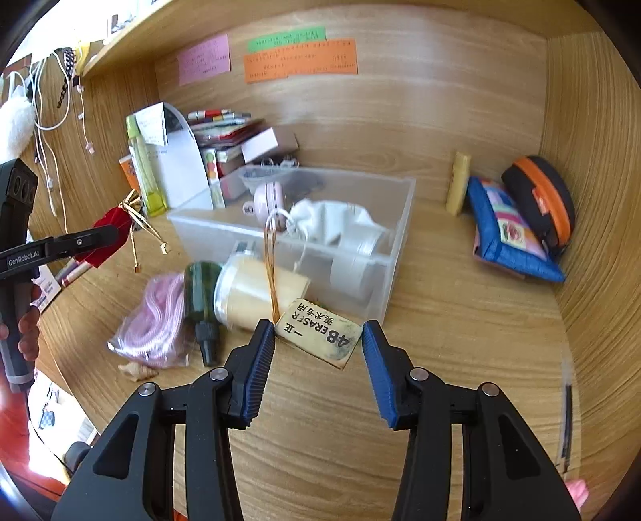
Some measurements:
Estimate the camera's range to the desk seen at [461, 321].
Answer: 20.5cm
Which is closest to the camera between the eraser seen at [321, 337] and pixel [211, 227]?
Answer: the eraser seen at [321, 337]
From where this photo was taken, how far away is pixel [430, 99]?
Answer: 28.7cm
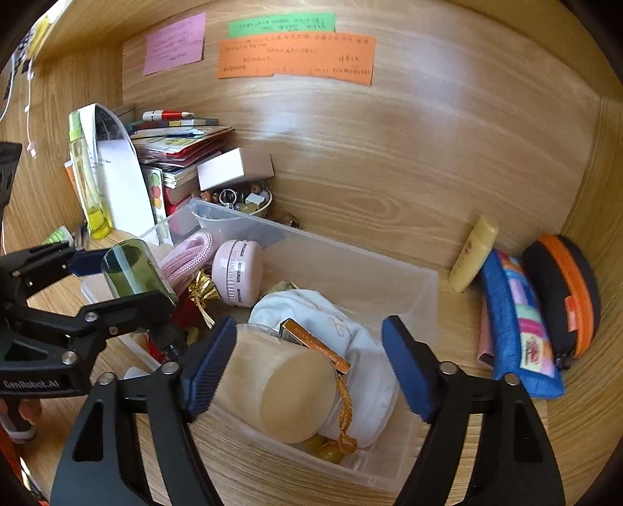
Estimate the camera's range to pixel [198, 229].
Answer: 26.2cm
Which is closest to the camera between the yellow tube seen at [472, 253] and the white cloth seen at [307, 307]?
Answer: the white cloth
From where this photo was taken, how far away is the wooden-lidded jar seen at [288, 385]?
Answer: 10.1cm
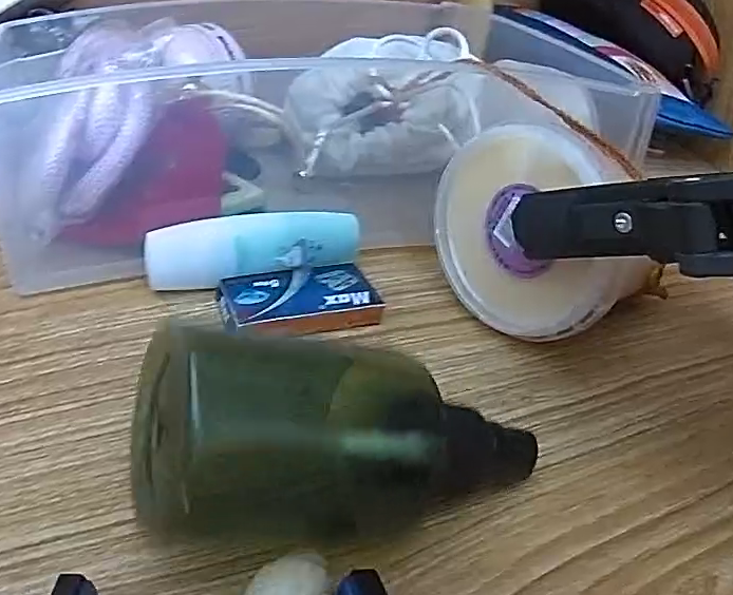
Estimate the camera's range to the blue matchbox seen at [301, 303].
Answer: 20.0cm
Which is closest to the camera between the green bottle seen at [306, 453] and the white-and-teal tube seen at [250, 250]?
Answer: the green bottle
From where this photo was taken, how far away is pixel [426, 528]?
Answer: 14.2cm
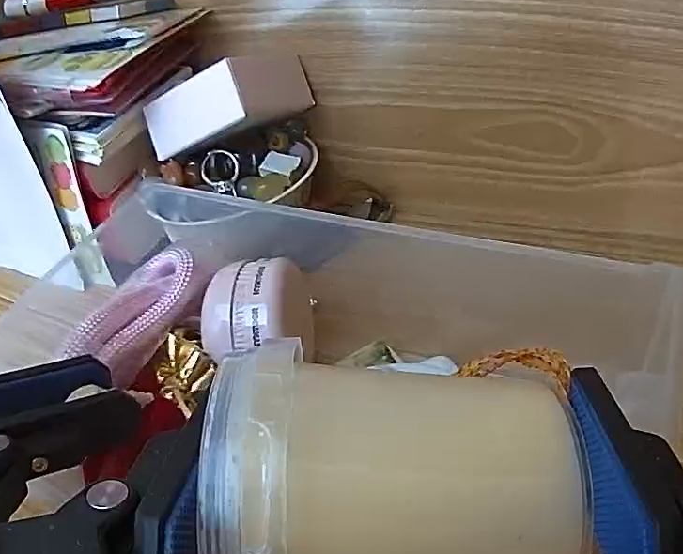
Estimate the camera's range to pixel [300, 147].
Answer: 32.9cm
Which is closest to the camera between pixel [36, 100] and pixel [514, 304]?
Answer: pixel [514, 304]
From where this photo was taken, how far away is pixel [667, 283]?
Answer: 18.5cm
